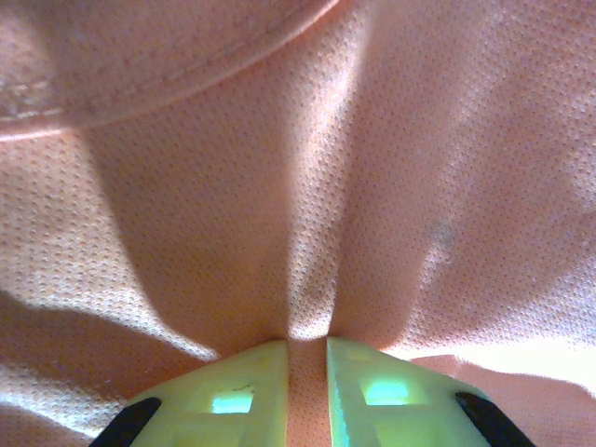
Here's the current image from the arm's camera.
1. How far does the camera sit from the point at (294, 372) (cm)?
9 cm.
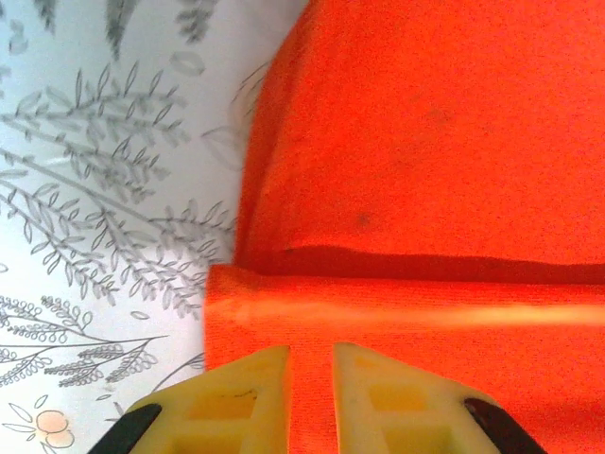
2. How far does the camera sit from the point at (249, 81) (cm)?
11 cm.
